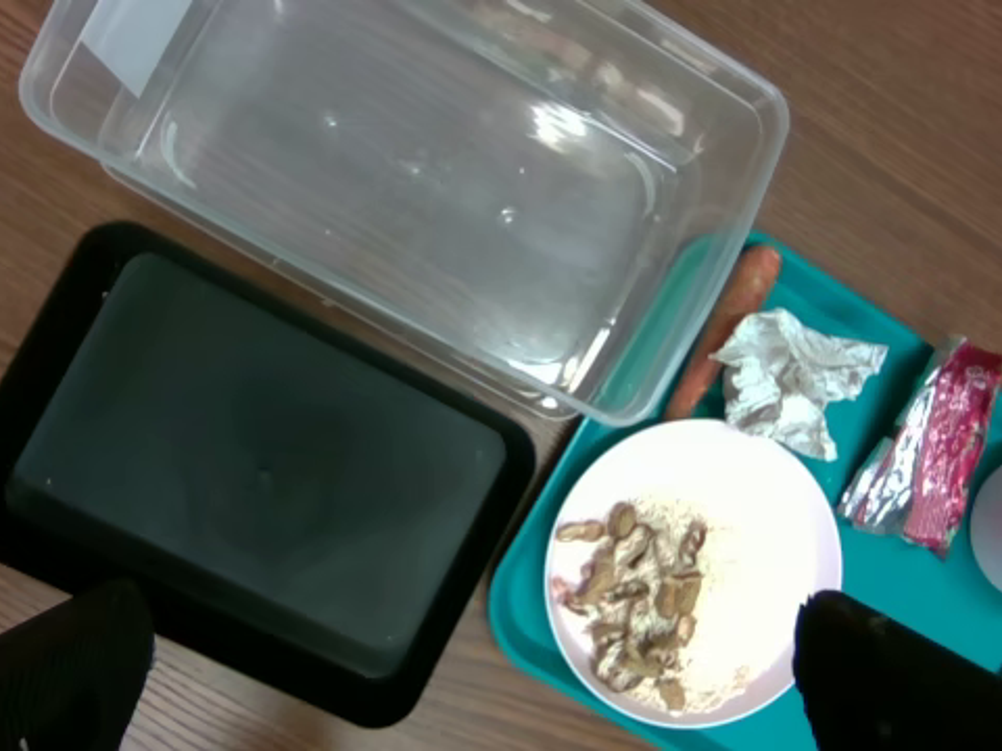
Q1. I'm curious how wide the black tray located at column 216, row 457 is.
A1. 0.196 m.

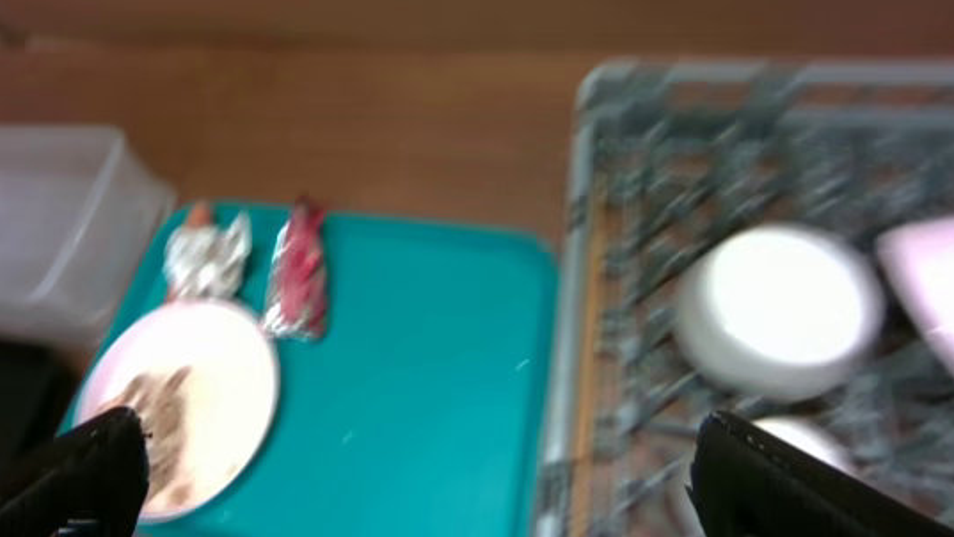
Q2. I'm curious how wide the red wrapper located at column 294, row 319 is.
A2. 0.052 m.

